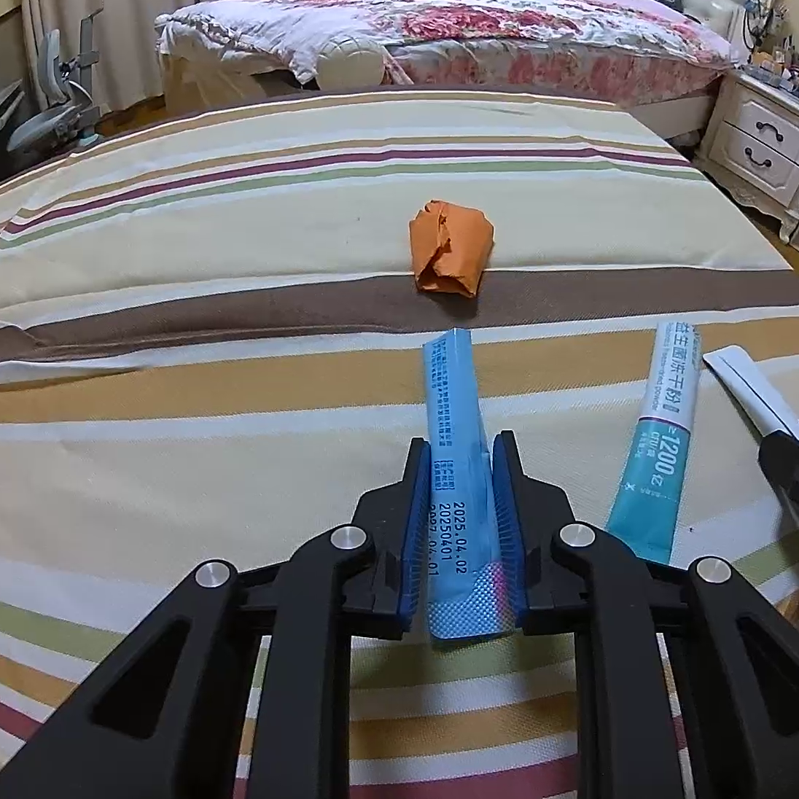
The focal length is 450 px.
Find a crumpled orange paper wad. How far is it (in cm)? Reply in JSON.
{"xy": [452, 249], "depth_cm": 17.4}
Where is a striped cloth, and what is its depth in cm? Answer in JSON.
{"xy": [164, 377], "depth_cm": 13.9}
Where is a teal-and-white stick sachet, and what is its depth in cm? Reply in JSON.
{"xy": [663, 435], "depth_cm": 13.1}
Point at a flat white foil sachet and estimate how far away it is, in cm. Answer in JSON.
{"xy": [751, 388], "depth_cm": 14.9}
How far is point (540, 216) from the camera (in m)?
0.220
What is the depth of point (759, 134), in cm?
131.6
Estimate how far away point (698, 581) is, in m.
0.061
